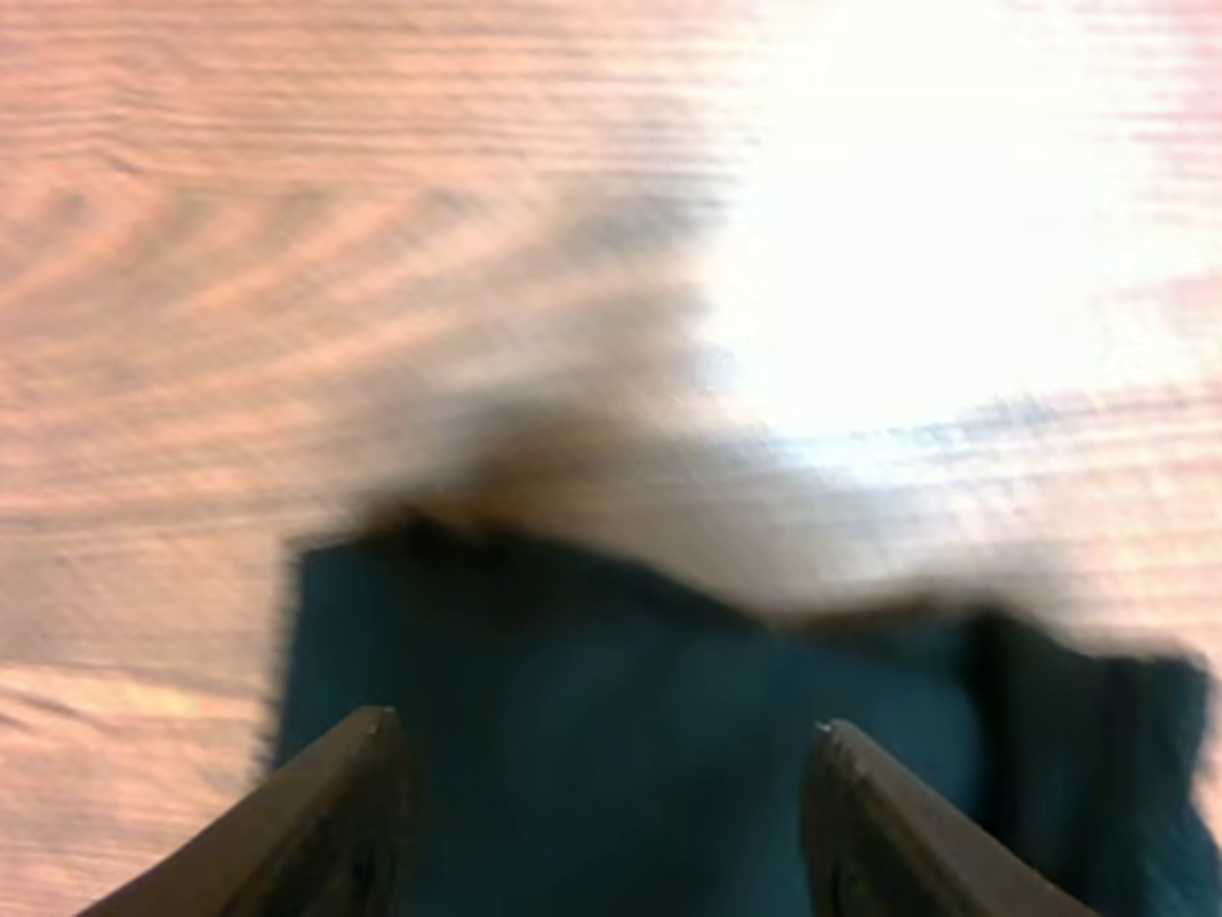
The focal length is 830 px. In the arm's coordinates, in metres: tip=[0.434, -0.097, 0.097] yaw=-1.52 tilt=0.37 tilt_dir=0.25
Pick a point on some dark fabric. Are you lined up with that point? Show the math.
Dark fabric: at (609, 709)
Where the gripper would land: (636, 564)
Error right in the picture: about -0.006 m
Error up in the picture: about -0.035 m
Picture right, in the arm's axes = (cos(yaw), sin(yaw)) = (cos(-1.52), sin(-1.52)) = (0.051, -0.999)
Picture up, in the arm's axes = (-sin(yaw), cos(yaw)) = (0.999, 0.051)
Move = error right * picture right + error up * picture up = -0.006 * (0.051, -0.999) + (-0.035) * (0.999, 0.051) = (-0.035, 0.004) m
New position = tip + move = (0.434, -0.097) + (-0.035, 0.004) = (0.399, -0.093) m
Length of the move = sqrt((-0.035)^2 + 0.004^2) = 0.035 m
Lined up (within 0.02 m)? 0.035 >= 0.02, so no
